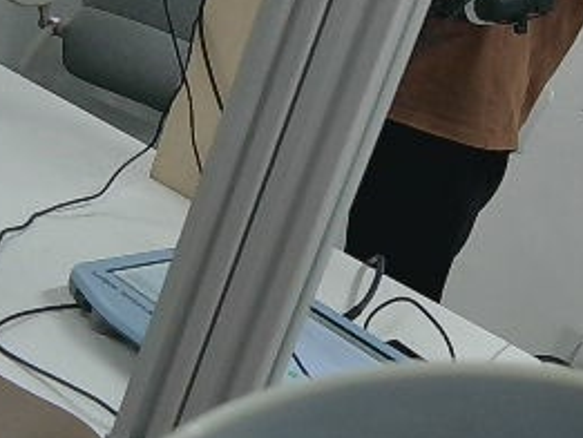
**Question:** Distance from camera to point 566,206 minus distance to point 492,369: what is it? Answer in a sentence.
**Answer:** Depth difference is 213cm.

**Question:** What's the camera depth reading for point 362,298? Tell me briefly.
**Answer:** About 106cm.

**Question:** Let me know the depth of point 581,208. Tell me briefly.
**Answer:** Roughly 229cm from the viewpoint.

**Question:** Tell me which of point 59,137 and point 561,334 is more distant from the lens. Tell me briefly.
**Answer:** Point 561,334, I'd say.

